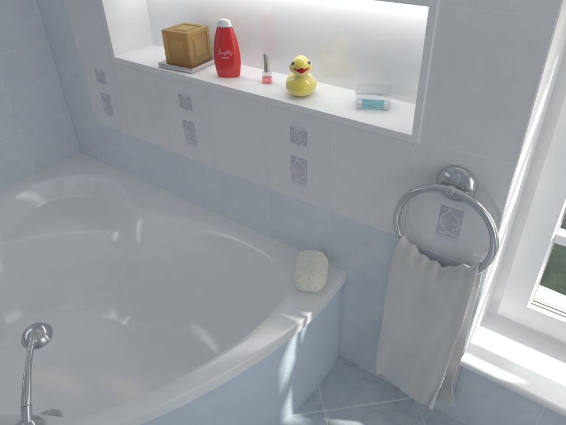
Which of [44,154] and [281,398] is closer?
[281,398]

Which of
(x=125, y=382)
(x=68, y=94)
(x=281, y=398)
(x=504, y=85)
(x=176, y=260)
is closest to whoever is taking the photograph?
(x=504, y=85)

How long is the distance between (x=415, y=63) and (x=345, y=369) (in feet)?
3.78

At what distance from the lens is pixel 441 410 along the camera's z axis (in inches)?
68.0

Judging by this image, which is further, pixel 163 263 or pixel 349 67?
pixel 163 263

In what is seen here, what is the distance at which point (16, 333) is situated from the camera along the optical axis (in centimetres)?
204

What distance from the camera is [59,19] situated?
203cm

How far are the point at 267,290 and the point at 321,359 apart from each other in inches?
12.7

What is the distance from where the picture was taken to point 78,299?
2133 mm

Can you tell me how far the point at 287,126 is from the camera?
1.54 metres

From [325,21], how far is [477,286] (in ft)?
2.96

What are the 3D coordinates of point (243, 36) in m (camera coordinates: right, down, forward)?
(-0.14, -0.62, 1.72)

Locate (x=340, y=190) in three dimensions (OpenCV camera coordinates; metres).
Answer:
(0.18, -0.07, 1.53)

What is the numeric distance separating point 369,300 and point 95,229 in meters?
1.18

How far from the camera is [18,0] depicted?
201 centimetres

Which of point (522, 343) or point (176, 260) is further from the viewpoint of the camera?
point (176, 260)

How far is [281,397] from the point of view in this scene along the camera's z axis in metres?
1.64

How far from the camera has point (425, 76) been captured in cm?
118

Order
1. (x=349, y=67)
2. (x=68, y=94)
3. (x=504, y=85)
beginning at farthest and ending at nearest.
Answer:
(x=68, y=94) → (x=349, y=67) → (x=504, y=85)

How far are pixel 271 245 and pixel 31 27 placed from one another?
54.8 inches

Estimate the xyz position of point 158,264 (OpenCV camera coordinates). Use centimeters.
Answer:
(-51, 21, 201)

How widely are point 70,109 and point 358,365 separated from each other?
175cm

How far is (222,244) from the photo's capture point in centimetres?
191
